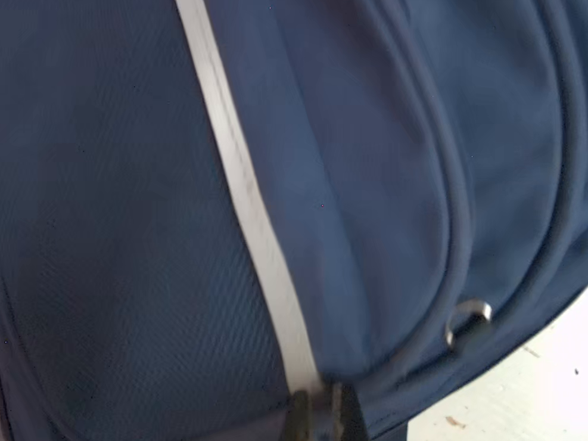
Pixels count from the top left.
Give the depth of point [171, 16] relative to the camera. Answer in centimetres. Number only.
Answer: 10.7
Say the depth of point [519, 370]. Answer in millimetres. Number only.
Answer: 223
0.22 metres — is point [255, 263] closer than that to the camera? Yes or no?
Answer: Yes
